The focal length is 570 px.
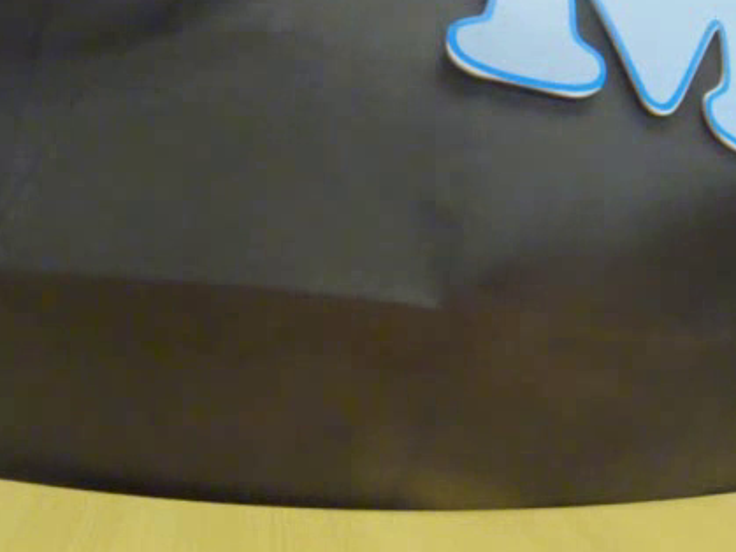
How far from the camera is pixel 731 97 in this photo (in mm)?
390

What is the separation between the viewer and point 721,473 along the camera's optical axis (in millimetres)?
491

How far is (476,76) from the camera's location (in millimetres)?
361

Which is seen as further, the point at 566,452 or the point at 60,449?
the point at 566,452

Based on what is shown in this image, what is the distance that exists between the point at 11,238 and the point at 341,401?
261 millimetres

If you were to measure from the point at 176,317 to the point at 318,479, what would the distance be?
0.563 ft

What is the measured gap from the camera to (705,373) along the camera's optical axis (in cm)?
44.8

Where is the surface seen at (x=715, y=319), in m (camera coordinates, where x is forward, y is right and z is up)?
(0.438, 0.315, -0.028)

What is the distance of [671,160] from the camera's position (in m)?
0.395

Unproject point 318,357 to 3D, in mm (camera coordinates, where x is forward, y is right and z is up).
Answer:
(370, -33, -62)

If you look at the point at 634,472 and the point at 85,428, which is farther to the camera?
the point at 634,472

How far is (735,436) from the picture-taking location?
1.581 ft

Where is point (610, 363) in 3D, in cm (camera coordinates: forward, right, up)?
(41.8, 19.6, -7.1)

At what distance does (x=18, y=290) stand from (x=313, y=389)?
8.57 inches

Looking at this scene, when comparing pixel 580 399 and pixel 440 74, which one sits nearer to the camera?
pixel 440 74

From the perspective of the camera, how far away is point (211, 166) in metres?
0.340

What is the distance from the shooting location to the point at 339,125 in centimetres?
35.2

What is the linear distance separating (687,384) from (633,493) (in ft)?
0.427

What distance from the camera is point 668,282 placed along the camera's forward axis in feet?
1.364

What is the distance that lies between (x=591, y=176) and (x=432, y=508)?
314 mm

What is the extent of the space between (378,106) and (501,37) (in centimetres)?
10.8
